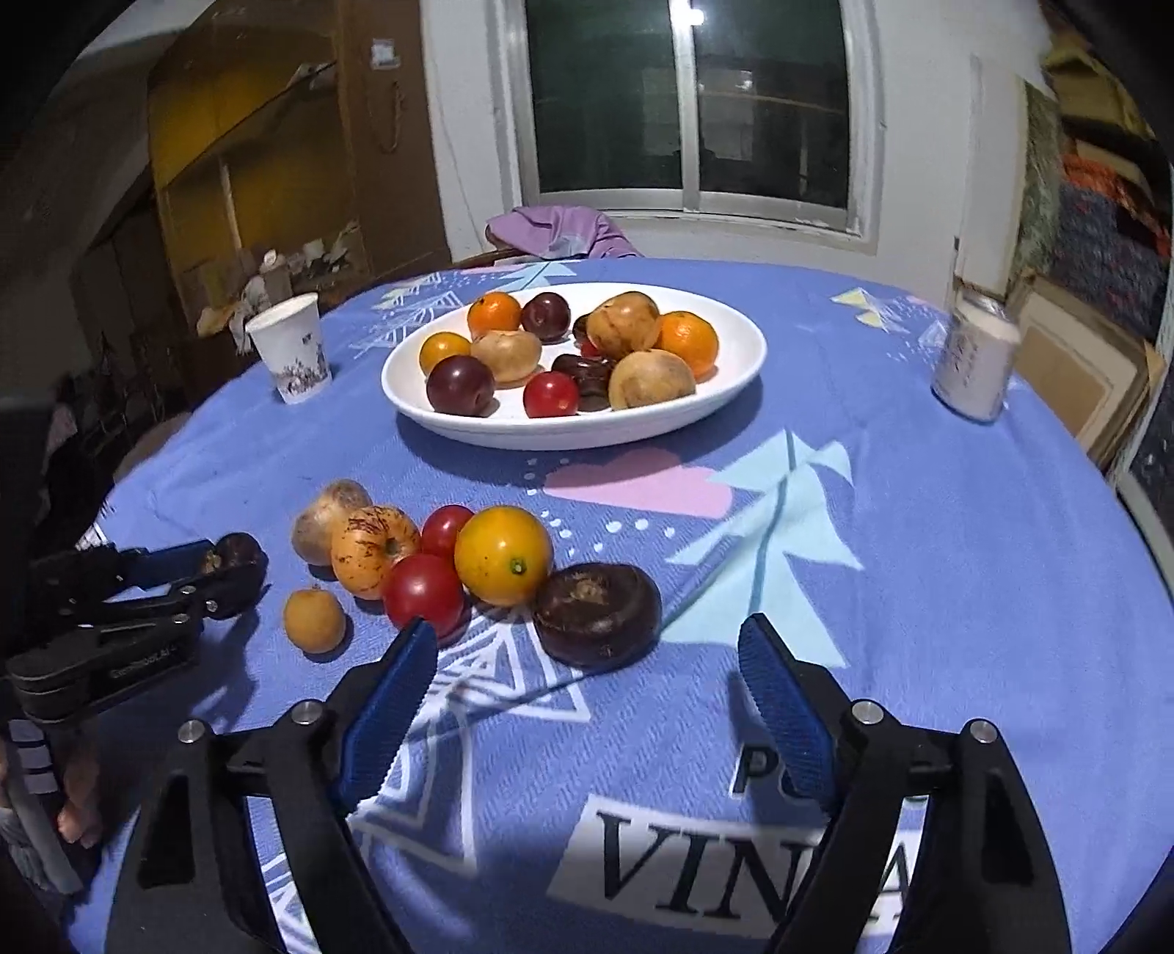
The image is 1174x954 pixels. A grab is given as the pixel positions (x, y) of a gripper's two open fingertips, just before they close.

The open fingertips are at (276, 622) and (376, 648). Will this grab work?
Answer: Yes

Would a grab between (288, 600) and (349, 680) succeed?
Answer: Yes

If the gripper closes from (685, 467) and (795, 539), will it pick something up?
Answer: No

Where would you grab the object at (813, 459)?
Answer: [[753, 492], [826, 539]]

